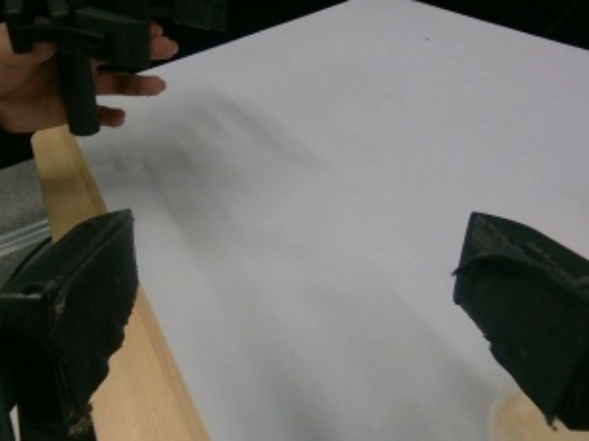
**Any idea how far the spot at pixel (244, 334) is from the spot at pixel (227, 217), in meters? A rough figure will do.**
My estimate is 0.10 m.

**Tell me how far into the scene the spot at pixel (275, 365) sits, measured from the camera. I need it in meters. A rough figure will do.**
Around 0.23 m.

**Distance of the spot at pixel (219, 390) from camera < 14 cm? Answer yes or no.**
No.

